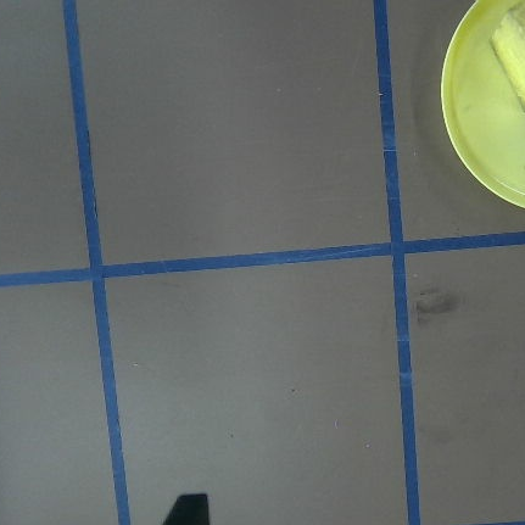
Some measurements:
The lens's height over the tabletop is 455mm.
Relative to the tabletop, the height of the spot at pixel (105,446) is 0mm.
